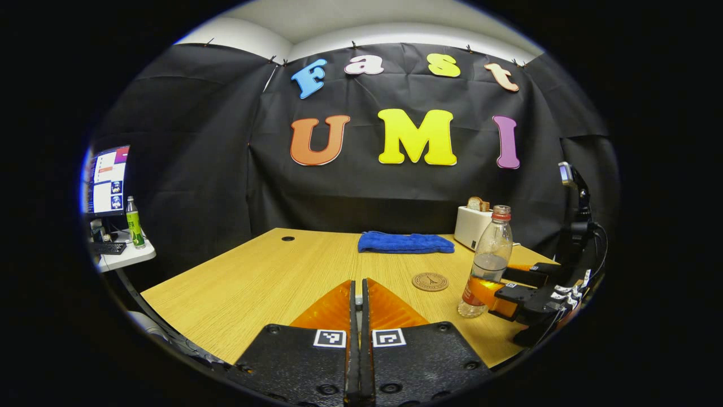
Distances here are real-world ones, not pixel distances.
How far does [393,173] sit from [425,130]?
0.884 ft

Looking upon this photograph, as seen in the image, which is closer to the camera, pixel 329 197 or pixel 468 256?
pixel 468 256

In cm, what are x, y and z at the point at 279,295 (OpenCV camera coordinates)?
(-16.5, 20.6, 30.1)

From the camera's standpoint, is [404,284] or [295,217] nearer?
[404,284]

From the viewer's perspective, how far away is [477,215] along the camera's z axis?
0.53m

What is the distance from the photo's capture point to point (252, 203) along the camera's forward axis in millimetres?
853

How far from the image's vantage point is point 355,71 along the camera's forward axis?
765mm

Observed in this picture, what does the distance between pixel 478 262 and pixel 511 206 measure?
27.59 inches

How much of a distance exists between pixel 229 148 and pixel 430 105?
1033 millimetres

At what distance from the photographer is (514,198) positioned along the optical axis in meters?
0.63

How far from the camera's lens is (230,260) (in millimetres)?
401

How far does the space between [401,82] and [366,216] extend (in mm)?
804

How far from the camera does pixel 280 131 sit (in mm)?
833

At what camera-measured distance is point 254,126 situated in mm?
828

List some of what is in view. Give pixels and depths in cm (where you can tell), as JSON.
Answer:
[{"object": "folded blue cloth", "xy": [405, 242], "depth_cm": 61.8}, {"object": "tabletop", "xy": [255, 277], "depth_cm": 34.9}, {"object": "green bottle", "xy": [135, 223]}, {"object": "monitor", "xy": [105, 180]}, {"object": "side desk", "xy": [121, 258]}, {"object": "round coaster", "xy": [430, 281], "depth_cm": 37.5}]

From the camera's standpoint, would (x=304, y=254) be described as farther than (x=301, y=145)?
No

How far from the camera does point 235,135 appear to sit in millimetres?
730

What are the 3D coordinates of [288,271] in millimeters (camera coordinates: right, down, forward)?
(-181, 188, 409)
